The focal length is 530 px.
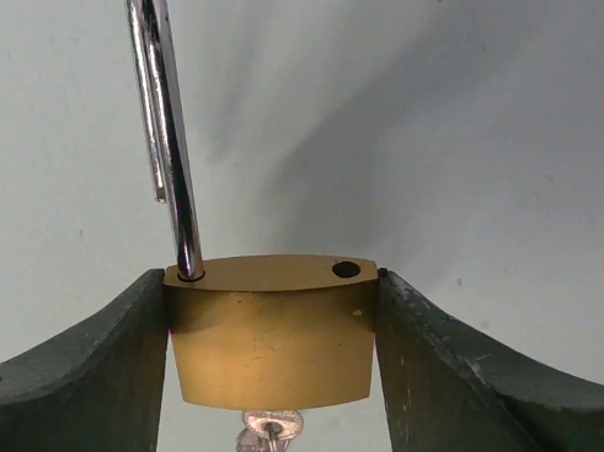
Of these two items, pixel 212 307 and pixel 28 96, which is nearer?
pixel 212 307

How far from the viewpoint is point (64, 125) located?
18.5 centimetres

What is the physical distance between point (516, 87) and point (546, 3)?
32mm

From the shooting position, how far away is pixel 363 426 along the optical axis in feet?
0.638

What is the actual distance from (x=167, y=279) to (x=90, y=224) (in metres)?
0.069

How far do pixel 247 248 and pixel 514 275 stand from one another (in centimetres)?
9.7

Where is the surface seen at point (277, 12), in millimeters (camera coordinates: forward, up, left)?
(187, 76, 9)

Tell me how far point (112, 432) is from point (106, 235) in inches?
4.40

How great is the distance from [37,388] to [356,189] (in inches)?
5.48

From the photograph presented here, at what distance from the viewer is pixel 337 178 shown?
19.1 centimetres

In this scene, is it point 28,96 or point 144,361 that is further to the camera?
point 28,96

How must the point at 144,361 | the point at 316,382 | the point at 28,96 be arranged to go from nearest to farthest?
the point at 144,361, the point at 316,382, the point at 28,96

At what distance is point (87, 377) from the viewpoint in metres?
0.077

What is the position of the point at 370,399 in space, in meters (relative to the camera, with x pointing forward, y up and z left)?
(0.194, -0.063, -0.025)

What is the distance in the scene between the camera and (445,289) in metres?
0.194

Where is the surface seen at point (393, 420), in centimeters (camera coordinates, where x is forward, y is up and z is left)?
(12.4, -4.5, -2.1)

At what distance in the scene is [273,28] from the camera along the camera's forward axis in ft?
0.616

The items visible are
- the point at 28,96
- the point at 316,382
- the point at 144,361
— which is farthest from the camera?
the point at 28,96

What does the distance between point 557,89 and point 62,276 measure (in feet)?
0.627

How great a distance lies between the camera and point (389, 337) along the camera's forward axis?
126mm

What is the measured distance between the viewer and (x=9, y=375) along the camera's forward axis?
75mm

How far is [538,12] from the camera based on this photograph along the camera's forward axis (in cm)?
19.2

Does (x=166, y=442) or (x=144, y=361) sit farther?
(x=166, y=442)
